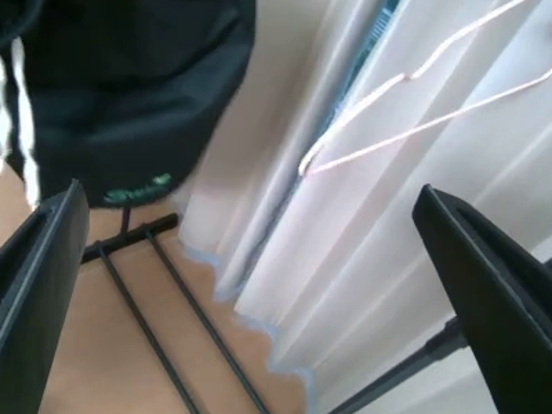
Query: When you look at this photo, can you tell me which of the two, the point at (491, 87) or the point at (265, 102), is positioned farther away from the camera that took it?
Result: That's the point at (265, 102).
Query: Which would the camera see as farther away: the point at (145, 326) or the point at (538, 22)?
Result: The point at (145, 326) is deeper.
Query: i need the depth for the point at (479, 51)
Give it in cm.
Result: 66.9 centimeters.
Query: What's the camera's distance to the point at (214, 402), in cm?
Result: 115.6 centimeters.
